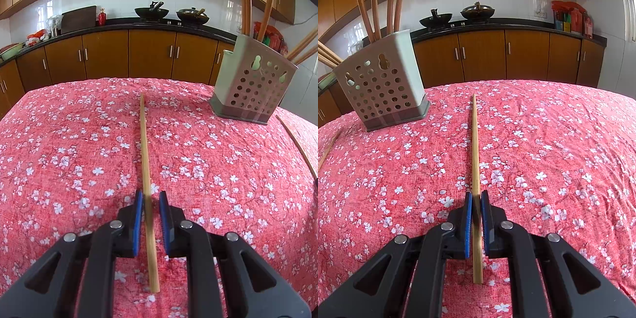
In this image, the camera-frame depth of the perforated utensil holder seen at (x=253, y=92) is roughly 18.8 centimetres.
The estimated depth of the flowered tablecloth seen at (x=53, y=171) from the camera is 13.1 centimetres.
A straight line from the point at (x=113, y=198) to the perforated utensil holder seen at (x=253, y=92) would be 24.6 centimetres long.
